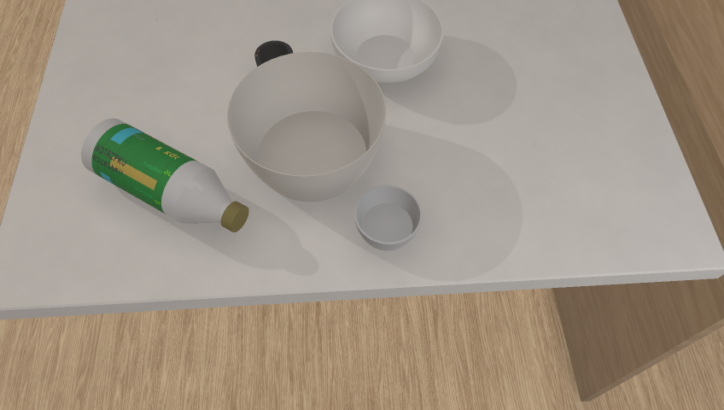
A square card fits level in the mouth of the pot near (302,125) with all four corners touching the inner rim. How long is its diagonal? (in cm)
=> 16.5
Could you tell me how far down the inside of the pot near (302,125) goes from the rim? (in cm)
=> 8.0
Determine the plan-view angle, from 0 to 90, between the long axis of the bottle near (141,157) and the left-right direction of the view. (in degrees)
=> 30
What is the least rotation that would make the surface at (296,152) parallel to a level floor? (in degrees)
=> 0
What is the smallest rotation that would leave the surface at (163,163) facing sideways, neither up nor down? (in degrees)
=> 87
